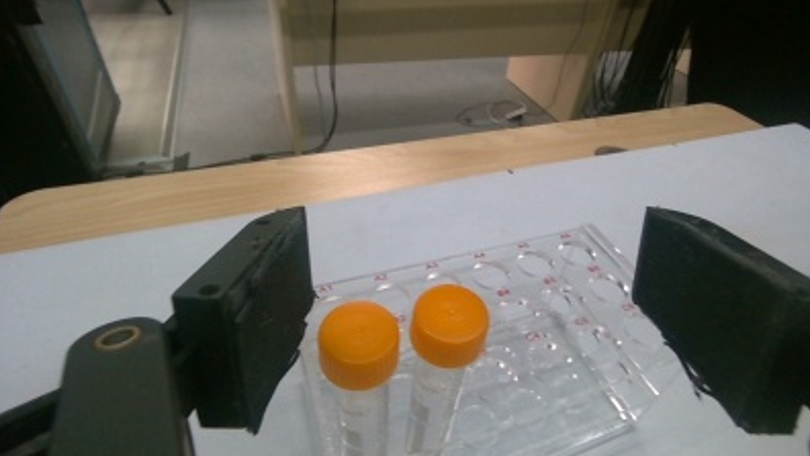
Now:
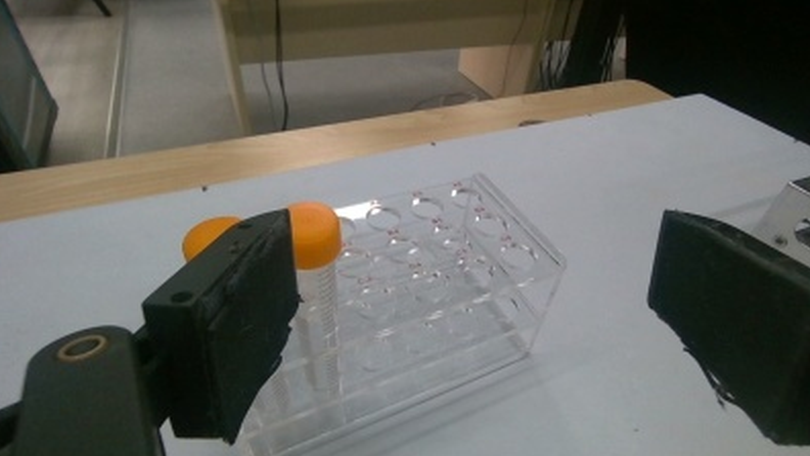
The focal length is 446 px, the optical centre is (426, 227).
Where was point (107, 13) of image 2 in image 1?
[168, 11]
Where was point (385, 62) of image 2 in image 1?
[433, 66]
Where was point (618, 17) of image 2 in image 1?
[684, 29]
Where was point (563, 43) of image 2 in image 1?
[620, 54]
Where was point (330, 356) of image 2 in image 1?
[444, 444]
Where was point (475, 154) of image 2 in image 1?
[555, 185]
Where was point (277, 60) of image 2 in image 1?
[330, 63]
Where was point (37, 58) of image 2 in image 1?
[104, 53]
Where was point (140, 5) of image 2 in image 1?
[198, 3]
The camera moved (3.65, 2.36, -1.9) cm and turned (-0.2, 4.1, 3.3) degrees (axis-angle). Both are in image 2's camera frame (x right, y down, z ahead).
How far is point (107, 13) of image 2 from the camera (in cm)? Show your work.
In image 1: (168, 11)
Lens distortion: small
Corrected for the turn = (168, 11) rotated by (0.2, -4.1, -3.3) degrees = (110, 16)
Shift in x = 110 - 107 = 3 px, too small to triangulate
Depth: about 262.1 cm
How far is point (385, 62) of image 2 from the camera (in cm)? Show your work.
In image 1: (433, 66)
Lens distortion: small
Corrected for the turn = (433, 66) rotated by (0.2, -4.1, -3.3) degrees = (392, 65)
Shift in x = 392 - 385 = 7 px, too small to triangulate
Depth: about 237.7 cm
